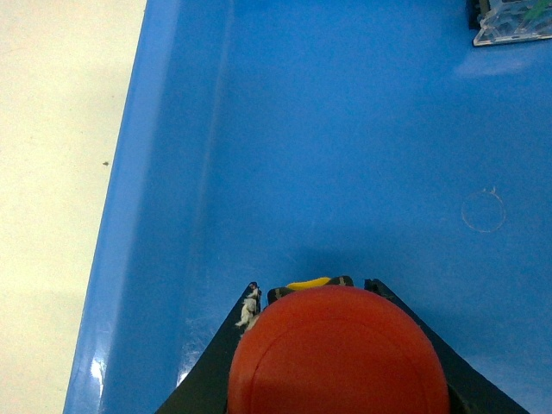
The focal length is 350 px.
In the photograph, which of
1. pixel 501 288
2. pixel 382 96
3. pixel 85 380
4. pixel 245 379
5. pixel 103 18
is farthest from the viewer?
pixel 103 18

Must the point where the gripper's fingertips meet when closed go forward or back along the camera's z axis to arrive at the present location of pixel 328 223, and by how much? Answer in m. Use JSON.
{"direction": "forward", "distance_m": 0.037}

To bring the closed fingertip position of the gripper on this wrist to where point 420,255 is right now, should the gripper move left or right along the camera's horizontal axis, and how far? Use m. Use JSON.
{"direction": "right", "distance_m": 0.043}

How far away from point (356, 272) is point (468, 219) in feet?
0.159

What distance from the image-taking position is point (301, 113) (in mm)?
150

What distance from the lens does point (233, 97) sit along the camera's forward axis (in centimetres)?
14.6

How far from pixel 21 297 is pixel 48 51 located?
118mm

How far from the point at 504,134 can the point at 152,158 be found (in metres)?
0.135

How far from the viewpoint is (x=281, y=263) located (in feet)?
0.439

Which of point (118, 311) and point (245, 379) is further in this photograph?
point (118, 311)

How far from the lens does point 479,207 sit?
134mm

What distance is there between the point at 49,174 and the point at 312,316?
0.487 feet

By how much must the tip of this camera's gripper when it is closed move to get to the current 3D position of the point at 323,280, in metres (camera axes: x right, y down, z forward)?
(0.003, -0.004, -0.003)

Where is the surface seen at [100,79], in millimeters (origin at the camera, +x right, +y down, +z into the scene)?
(-87, -65, 167)

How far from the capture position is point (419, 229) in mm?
133

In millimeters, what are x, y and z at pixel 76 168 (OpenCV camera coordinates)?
(-92, -21, 155)

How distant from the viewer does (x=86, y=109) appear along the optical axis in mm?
162

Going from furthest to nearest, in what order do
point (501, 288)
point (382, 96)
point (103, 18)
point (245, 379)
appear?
1. point (103, 18)
2. point (382, 96)
3. point (501, 288)
4. point (245, 379)

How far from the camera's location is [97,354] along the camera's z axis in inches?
4.10

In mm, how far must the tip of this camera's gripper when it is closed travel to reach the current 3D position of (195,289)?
54

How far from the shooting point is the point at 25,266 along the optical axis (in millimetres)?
145

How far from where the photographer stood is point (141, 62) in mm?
121

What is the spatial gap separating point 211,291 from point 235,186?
4.3 centimetres

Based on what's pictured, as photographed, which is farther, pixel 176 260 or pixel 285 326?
pixel 176 260

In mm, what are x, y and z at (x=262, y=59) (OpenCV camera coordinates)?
(-9, -67, 149)

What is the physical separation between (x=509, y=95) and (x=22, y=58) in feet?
0.726

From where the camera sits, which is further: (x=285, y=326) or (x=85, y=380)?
(x=85, y=380)
